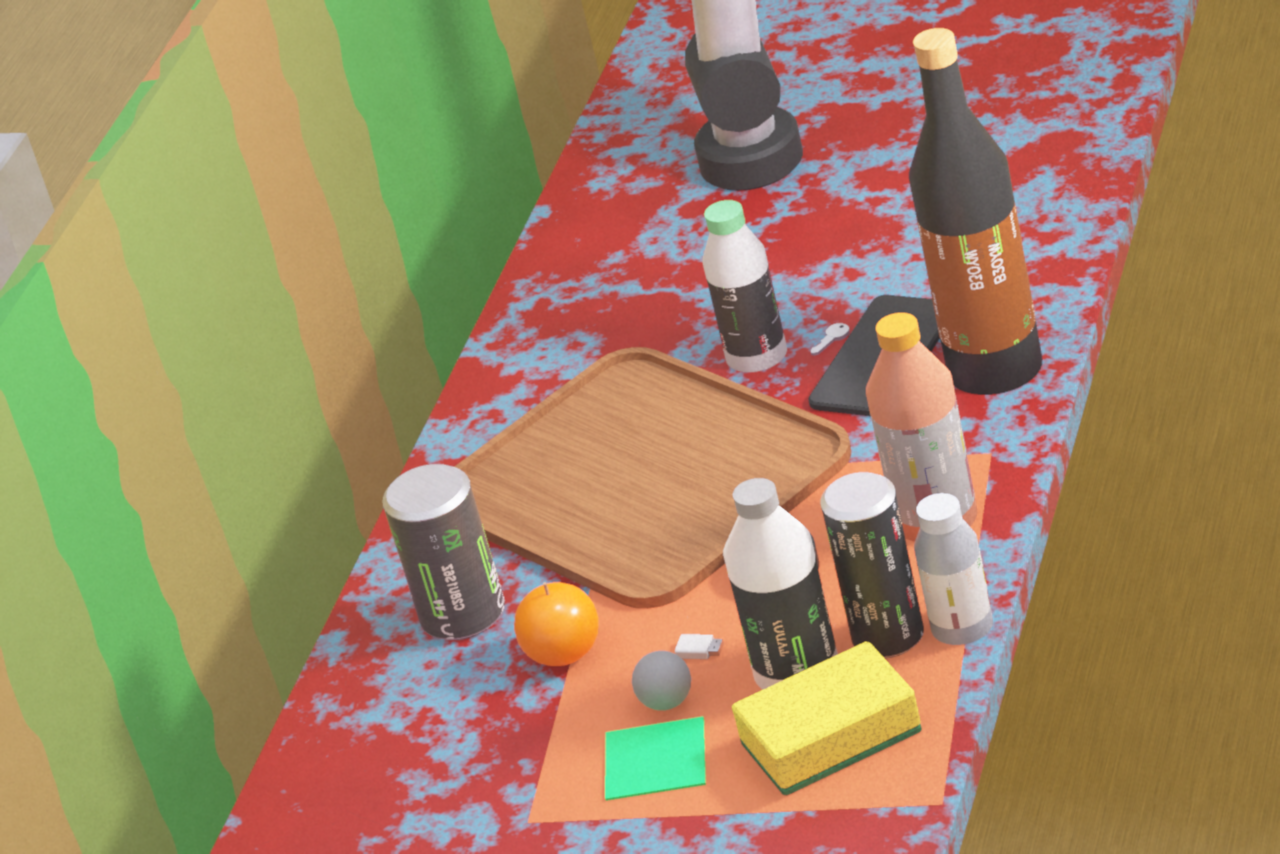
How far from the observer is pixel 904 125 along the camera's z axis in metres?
3.205

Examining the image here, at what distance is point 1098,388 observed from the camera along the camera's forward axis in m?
4.115

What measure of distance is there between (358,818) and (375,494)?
70.7 cm

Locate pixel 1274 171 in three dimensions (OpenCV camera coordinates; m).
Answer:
(0.759, -0.306, 4.392)

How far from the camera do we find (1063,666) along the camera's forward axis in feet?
12.287

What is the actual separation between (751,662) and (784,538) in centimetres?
11.6

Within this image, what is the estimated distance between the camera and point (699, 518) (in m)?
2.803

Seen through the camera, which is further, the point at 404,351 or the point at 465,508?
the point at 404,351

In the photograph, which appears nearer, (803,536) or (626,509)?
(803,536)

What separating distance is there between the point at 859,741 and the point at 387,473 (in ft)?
2.876

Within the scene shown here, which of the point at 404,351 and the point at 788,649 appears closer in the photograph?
the point at 788,649

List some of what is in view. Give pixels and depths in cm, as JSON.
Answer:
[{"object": "bottle", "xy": [917, 423], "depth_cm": 266.0}, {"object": "sponge", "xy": [827, 718], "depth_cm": 253.1}]

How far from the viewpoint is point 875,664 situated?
2567 mm

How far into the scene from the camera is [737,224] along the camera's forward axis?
9.467 ft

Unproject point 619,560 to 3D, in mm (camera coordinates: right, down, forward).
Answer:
(-16, 101, 2781)

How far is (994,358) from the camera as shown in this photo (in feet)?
9.312

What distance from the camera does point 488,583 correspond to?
8.972 feet

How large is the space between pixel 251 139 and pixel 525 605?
570mm
